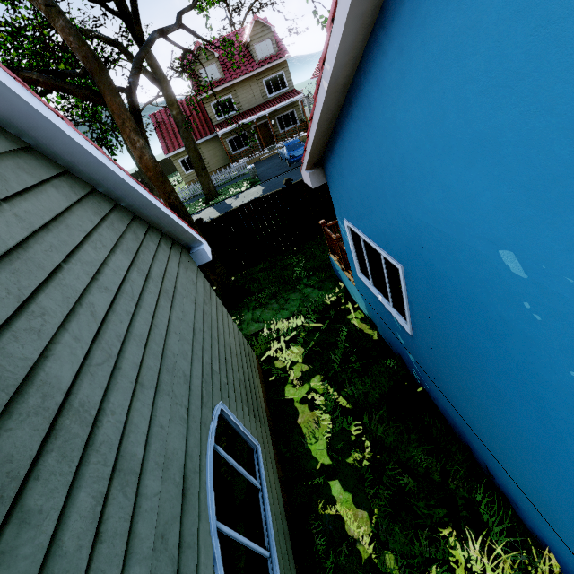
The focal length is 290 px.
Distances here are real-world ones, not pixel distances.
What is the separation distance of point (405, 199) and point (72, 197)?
3242 millimetres

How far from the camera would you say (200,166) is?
811 inches

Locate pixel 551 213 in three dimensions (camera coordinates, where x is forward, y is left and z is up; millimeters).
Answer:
(1600, -1472, 407)

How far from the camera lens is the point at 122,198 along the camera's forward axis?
3459mm

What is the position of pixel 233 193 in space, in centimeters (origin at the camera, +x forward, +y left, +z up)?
(2142, 398, 700)

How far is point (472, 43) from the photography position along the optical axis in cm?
161

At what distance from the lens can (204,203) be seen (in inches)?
873

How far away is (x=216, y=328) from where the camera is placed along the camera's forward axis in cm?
501

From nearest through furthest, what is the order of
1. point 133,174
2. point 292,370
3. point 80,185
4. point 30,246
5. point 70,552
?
1. point 70,552
2. point 30,246
3. point 80,185
4. point 292,370
5. point 133,174

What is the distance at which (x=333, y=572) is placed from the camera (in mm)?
3945

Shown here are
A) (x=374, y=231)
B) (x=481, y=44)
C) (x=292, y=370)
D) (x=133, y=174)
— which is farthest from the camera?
(x=133, y=174)

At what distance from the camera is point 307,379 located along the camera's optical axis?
6559mm

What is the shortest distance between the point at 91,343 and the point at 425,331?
3.92 metres

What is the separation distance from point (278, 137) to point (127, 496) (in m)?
30.2

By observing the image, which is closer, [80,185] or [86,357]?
[86,357]

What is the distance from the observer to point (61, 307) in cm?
196

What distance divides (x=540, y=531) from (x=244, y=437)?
12.2 feet

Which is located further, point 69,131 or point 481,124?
point 69,131

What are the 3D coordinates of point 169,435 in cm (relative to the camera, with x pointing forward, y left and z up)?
(248, 101, -128)

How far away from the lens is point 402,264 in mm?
3830

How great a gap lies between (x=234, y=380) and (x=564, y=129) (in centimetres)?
465

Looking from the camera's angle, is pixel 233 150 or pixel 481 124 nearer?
pixel 481 124

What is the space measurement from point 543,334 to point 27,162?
161 inches
